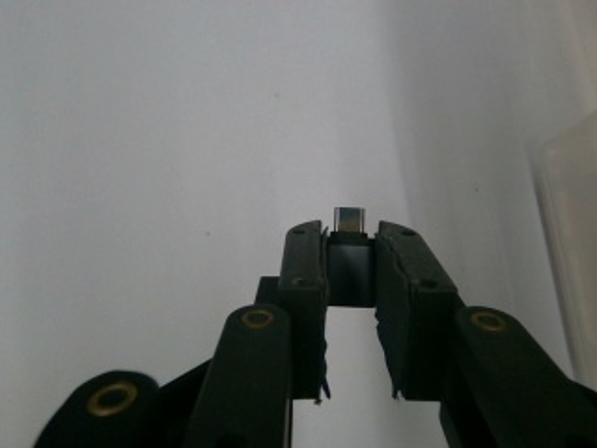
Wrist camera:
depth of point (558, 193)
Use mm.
~168 mm
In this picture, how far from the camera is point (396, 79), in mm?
~196 mm
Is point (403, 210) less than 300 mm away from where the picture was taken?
Yep
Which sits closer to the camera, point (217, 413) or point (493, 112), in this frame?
Point (217, 413)
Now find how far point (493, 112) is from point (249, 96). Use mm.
~118 mm
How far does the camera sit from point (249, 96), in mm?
~195 mm
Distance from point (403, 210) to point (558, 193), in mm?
~65 mm
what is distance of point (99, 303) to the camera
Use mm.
~181 mm
